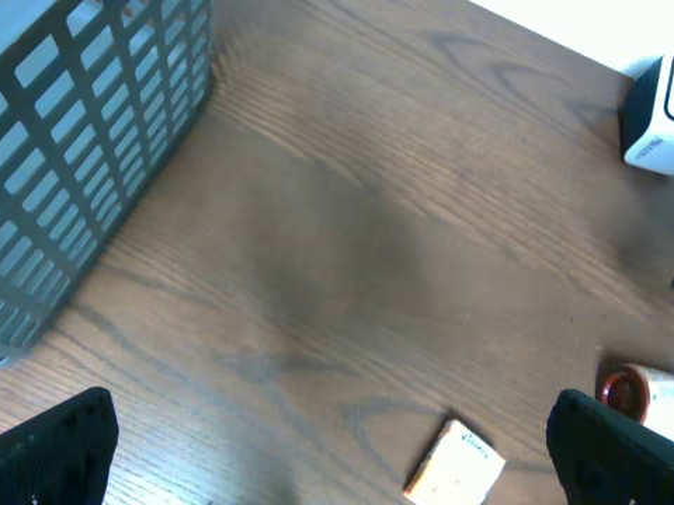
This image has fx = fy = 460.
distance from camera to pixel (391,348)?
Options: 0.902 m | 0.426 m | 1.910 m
0.426 m
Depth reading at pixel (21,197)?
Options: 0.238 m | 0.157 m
0.238 m
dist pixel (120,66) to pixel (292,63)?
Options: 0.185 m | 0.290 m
0.290 m
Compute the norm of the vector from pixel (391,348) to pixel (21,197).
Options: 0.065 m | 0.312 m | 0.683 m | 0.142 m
0.312 m
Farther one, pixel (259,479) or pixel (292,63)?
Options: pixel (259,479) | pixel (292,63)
pixel (292,63)
